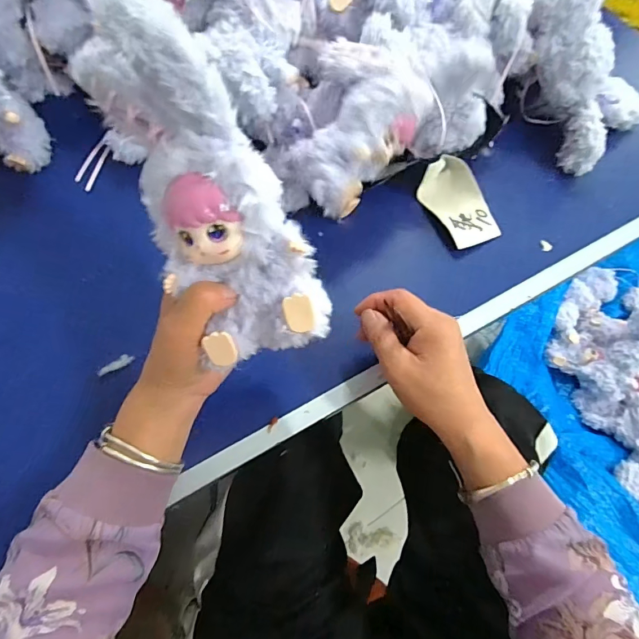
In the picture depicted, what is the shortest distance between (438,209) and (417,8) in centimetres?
21.2

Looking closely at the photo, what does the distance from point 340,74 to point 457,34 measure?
143 millimetres

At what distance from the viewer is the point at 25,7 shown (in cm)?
42.8

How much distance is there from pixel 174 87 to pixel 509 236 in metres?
0.385

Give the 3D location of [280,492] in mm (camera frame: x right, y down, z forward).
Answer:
(-41, 182, 439)

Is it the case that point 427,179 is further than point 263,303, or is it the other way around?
point 427,179

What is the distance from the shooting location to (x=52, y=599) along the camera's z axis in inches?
10.58

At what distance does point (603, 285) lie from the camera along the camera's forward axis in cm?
102.8

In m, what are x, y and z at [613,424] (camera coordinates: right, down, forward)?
(0.611, 0.221, 0.898)

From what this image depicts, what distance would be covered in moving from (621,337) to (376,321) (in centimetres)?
86.0

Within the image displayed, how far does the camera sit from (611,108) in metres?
0.521

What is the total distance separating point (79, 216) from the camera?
45.9cm

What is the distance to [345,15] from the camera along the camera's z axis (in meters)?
0.478

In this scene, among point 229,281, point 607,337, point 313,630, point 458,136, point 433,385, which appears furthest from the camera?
point 607,337

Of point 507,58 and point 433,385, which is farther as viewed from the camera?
point 507,58

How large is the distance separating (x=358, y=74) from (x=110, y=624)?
494 millimetres

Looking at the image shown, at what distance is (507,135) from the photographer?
52.9cm

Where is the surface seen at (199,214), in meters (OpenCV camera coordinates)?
(-0.072, -0.062, 0.252)

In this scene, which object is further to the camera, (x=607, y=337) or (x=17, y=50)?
(x=607, y=337)

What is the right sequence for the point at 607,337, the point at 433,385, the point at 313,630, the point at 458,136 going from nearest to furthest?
the point at 433,385, the point at 313,630, the point at 458,136, the point at 607,337

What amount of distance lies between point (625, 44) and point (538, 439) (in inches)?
23.12

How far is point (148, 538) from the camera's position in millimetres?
306

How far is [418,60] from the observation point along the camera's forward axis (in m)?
0.425
